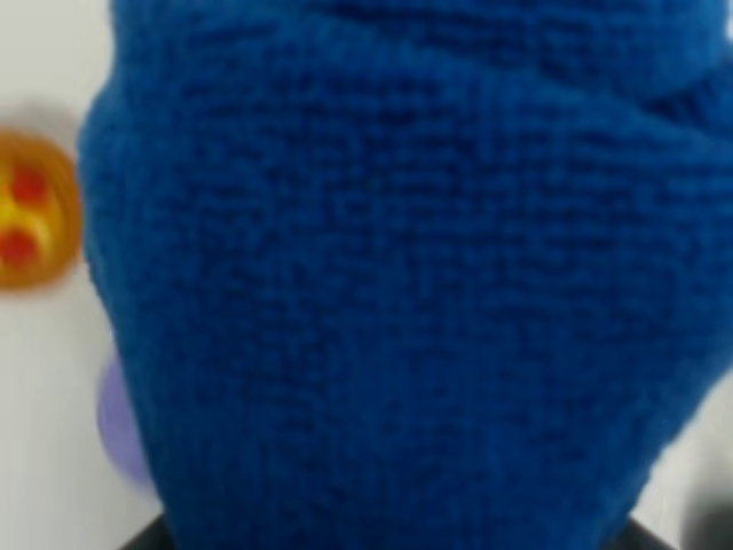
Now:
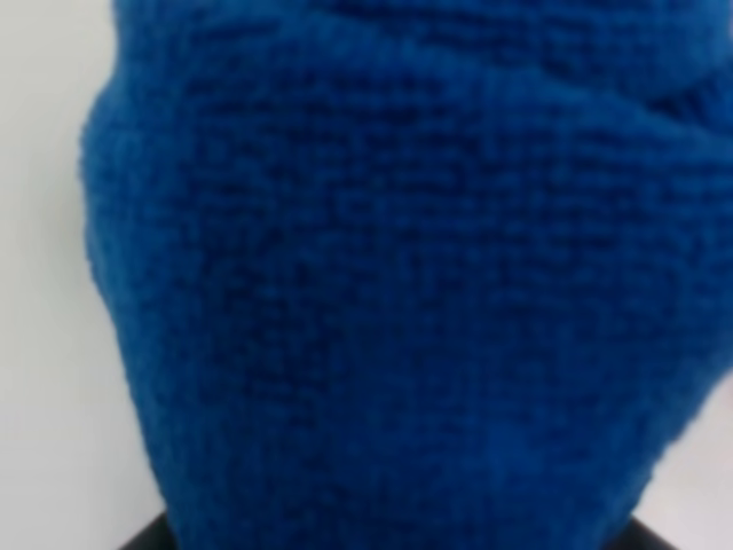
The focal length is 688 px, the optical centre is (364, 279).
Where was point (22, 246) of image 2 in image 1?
out of view
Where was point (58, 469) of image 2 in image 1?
[60, 57]
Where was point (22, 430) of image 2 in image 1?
[41, 41]
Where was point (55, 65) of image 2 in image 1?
out of view
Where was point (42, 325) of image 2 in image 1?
out of view
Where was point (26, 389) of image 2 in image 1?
[41, 23]
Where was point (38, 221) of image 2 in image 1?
out of view
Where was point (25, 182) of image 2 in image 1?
out of view
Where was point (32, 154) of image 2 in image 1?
out of view
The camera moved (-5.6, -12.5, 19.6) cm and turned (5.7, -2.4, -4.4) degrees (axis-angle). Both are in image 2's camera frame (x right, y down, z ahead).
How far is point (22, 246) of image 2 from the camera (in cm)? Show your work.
Same point in image 1: out of view, so can't triangulate
Depth by eye ≈ 16.3 cm
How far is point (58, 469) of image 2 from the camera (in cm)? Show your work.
Same point in image 1: (60, 57)
Lens distortion: small
Without the rotation = (60, 57) rotated by (-5.7, 2.4, 4.4) degrees = (116, 113)
Shift in y = 113 − 469 = -356 px
Pixels from centre = 113 − 279 = -166 px
Depth = (focal length × move down − pixels from centre × move ahead) / shift = (688 × (-12.5) − (-166) × 19.6) / (-356) = (-8600 − (-3253.6)) / (-356) = -5346.4 / (-356) = 15.0 cm
